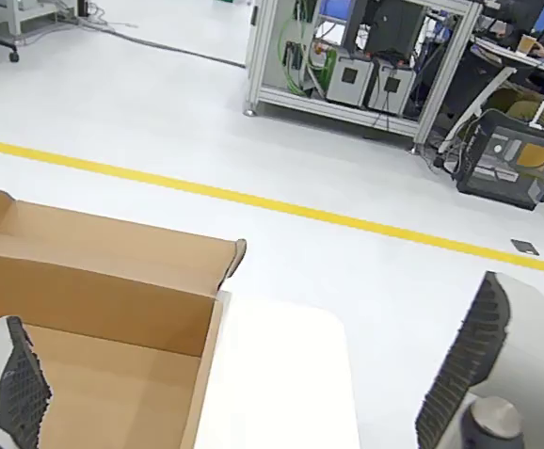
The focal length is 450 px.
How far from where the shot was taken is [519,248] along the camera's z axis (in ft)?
7.887

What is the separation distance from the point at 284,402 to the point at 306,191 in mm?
2071

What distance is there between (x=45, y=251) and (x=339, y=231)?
1.759 m

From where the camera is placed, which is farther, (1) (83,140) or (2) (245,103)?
(2) (245,103)

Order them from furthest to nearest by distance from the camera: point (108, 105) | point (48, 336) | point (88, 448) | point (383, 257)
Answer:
point (108, 105) > point (383, 257) > point (48, 336) > point (88, 448)

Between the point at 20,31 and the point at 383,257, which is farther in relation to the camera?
the point at 20,31

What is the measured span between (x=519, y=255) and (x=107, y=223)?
2288 millimetres

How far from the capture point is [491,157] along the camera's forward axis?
2.876 metres

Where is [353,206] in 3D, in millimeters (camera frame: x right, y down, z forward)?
(400, -89, 2380)

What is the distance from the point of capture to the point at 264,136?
290.1cm

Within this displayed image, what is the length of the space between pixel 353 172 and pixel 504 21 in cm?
146.6

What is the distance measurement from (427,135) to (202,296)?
10.902 ft

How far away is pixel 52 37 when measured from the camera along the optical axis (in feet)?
12.485

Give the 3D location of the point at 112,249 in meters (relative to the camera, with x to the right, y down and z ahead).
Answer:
(-0.203, 0.032, 0.563)

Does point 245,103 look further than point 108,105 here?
Yes

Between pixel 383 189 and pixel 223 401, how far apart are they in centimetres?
240.0

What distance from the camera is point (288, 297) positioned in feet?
5.421

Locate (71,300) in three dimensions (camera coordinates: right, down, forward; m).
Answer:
(-0.173, 0.064, 0.376)

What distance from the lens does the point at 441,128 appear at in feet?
11.417

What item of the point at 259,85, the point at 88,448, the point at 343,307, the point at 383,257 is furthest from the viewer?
the point at 259,85

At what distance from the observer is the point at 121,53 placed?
12.461ft

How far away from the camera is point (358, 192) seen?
2.544m

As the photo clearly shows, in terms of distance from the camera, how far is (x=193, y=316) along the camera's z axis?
1.239 feet
